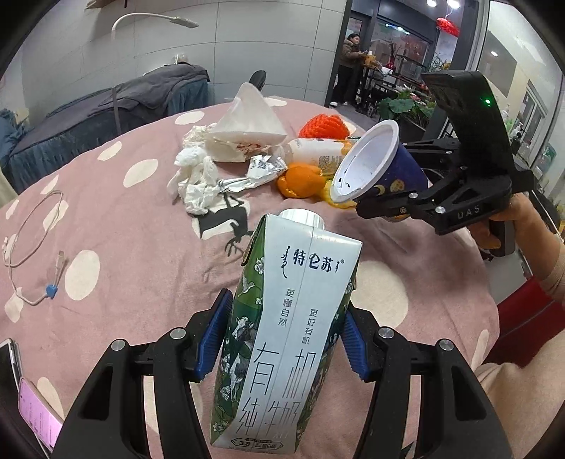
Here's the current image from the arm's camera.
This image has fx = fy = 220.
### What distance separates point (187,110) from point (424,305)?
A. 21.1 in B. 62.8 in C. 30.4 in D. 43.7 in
D.

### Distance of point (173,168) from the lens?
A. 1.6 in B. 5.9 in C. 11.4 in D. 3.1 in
C.

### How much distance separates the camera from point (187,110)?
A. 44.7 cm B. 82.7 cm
B.

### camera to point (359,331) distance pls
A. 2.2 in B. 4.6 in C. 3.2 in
C.

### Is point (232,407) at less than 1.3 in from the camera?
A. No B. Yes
A.

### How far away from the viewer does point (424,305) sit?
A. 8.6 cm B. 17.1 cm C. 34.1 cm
B.

